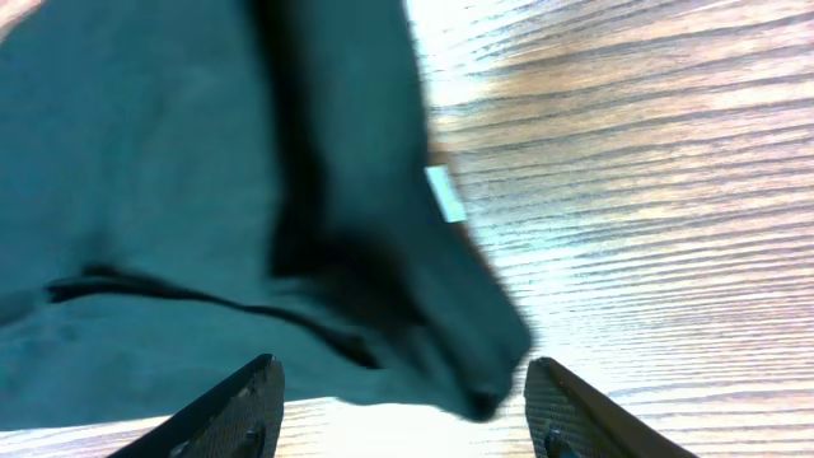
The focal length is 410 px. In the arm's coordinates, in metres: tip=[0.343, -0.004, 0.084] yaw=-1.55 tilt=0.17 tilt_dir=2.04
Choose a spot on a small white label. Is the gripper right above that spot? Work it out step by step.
Small white label: at (444, 194)
Spot straight below the gripper: (436, 211)
Gap right in the picture ≈ 0.003 m
Gap up in the picture ≈ 0.006 m
Picture right, in the arm's axes = (cos(yaw), sin(yaw)) = (cos(-1.55), sin(-1.55)) = (0.021, -1.000)
Picture up, in the arm's axes = (-sin(yaw), cos(yaw)) = (1.000, 0.021)
Move = gap right × picture right + gap up × picture up = 0.003 × (0.021, -1.000) + 0.006 × (1.000, 0.021) = (0.006, -0.003) m
Target = tip + move = (0.343, -0.004) + (0.006, -0.003) = (0.349, -0.007) m
Length of the move = √(0.006² + (-0.003)²) = 0.007 m
Lined up (within 0.02 m)? 0.007 < 0.02, so yes
